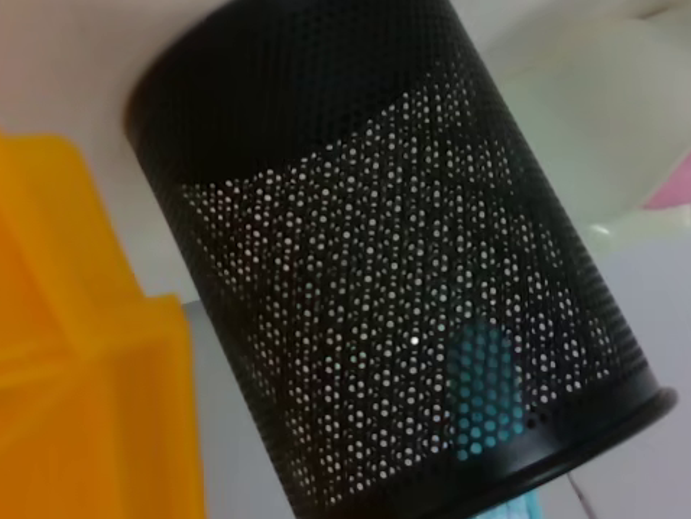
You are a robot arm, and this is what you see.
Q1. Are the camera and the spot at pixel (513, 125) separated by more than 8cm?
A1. yes

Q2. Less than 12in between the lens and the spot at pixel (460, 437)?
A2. yes

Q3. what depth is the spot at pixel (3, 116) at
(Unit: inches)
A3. approximately 6.7in

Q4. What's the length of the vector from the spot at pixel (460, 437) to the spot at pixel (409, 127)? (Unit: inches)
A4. approximately 2.3in

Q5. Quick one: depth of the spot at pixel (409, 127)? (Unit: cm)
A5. approximately 16.7cm

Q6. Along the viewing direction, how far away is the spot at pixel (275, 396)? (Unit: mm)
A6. approximately 169mm

